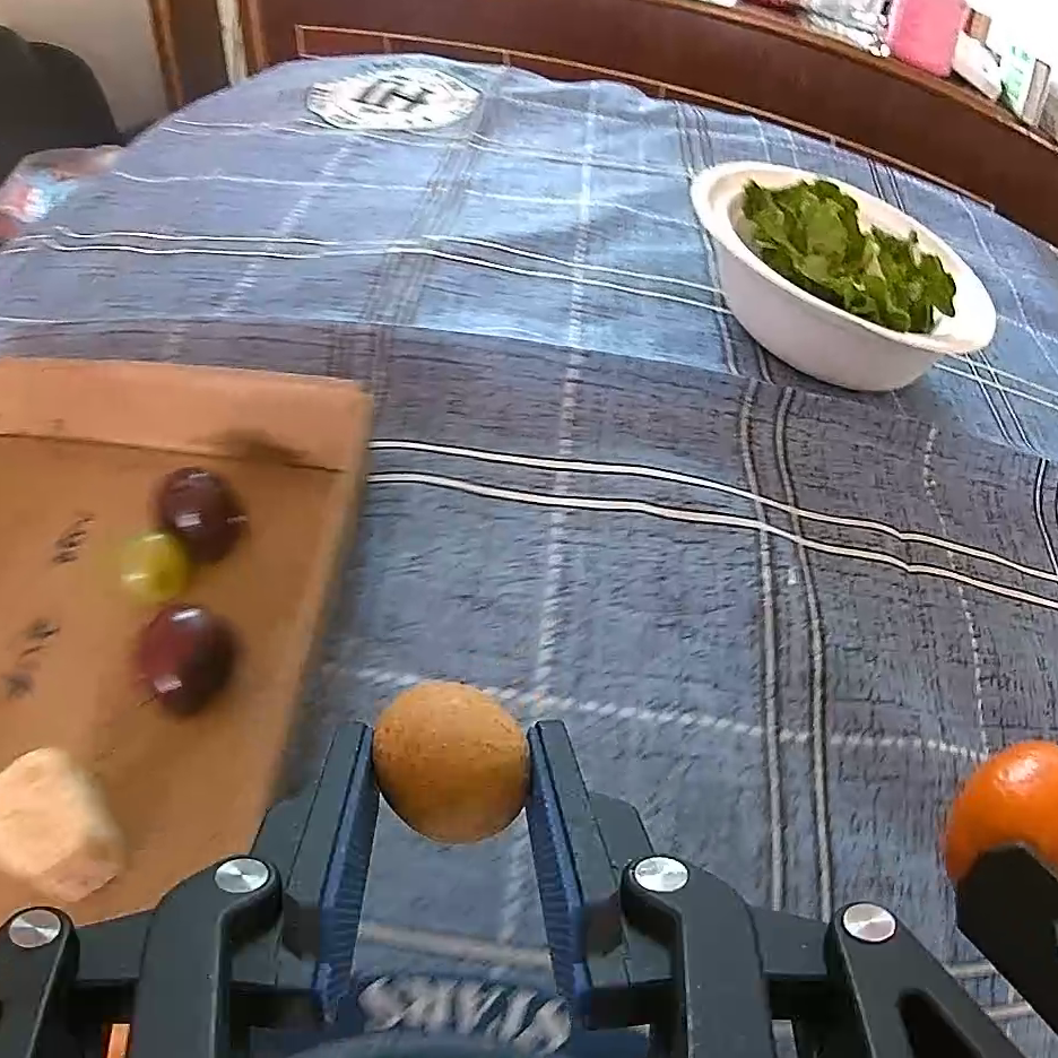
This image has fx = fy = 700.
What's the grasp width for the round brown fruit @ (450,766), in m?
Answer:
0.025 m.
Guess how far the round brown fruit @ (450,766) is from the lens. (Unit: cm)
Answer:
10.7 cm.
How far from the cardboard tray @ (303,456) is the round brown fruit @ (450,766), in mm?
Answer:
147 mm.
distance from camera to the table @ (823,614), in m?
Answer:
0.201 m.
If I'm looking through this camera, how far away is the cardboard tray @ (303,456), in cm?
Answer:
22.9 cm.
